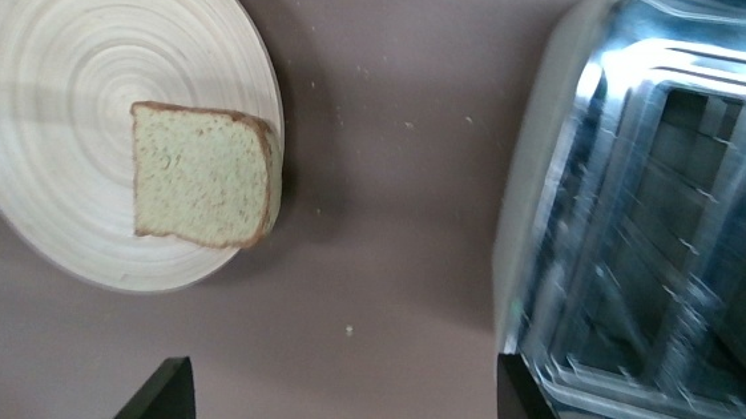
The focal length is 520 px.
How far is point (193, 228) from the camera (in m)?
0.434
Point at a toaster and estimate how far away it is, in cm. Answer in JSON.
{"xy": [668, 228], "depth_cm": 24.1}
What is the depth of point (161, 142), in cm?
43.2
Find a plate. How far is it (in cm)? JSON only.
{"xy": [56, 40], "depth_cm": 44.4}
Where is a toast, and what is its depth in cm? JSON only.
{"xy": [202, 176], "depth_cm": 42.6}
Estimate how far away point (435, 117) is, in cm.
41.2
